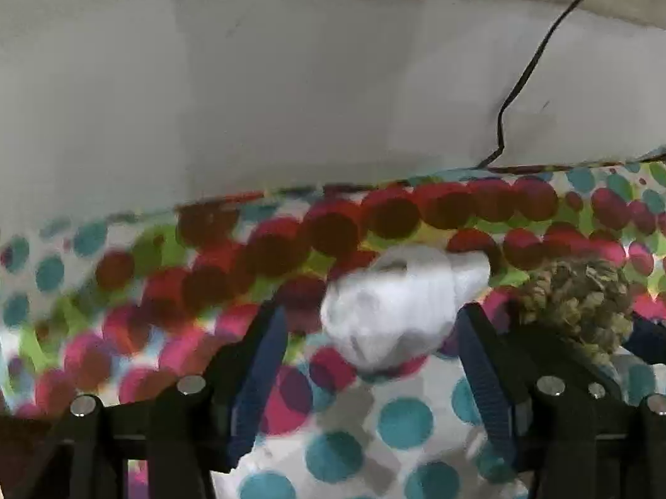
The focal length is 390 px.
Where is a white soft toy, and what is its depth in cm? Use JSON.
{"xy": [392, 312], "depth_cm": 13.7}
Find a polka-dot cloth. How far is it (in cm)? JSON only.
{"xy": [371, 482], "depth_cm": 13.4}
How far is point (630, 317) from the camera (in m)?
0.133
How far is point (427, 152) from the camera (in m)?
0.205
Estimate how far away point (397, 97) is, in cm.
16.7
